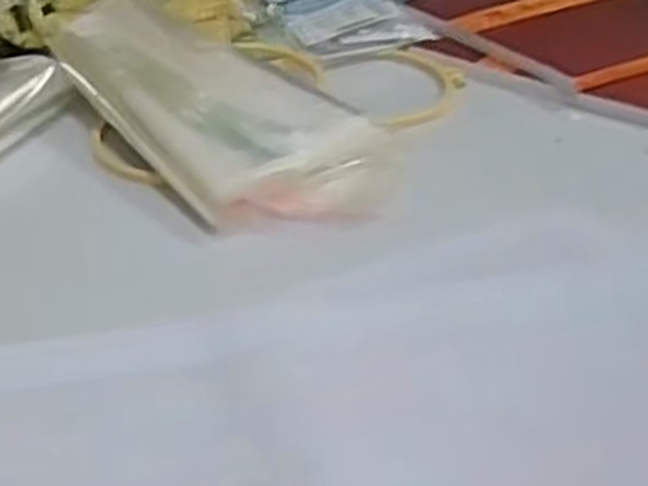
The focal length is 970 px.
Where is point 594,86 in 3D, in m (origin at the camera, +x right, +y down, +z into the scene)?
(0.266, -0.154, 1.027)

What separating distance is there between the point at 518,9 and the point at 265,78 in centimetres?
35.3

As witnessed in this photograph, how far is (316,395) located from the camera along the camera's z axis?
618 millimetres

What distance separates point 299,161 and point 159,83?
7.58 inches

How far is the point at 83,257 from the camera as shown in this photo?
78.7cm

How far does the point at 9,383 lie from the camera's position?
0.624m

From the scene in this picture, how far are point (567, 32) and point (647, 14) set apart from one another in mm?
103

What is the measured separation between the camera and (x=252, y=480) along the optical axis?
549 millimetres

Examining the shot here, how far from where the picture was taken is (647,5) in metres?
1.163

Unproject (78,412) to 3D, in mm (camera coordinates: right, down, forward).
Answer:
(-153, 106, 587)

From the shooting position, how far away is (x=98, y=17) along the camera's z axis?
99.1cm

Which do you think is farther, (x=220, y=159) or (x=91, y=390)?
(x=220, y=159)

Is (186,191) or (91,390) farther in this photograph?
(186,191)

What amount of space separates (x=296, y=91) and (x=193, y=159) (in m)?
0.134

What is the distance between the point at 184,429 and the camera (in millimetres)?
575

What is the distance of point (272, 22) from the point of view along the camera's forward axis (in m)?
1.098

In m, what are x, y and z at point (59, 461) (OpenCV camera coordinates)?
(-0.156, 0.130, 0.556)

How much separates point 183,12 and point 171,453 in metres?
0.632

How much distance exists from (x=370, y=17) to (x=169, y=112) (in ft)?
0.979

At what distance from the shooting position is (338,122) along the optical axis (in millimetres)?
883
